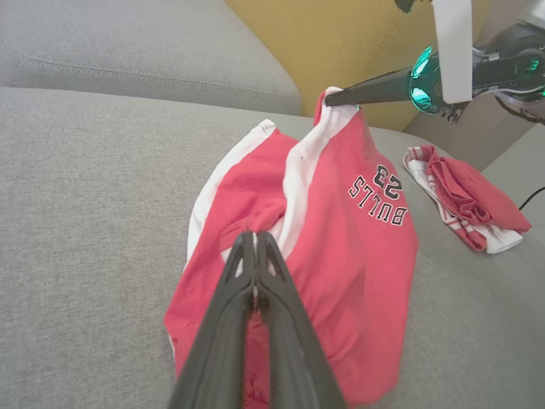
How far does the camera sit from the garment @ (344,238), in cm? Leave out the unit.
13.7
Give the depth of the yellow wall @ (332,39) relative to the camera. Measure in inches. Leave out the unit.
24.7
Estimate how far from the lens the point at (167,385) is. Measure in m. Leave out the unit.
0.137
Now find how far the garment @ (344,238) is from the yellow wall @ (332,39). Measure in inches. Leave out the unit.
24.7
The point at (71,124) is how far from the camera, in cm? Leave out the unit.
24.2
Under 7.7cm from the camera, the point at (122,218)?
no
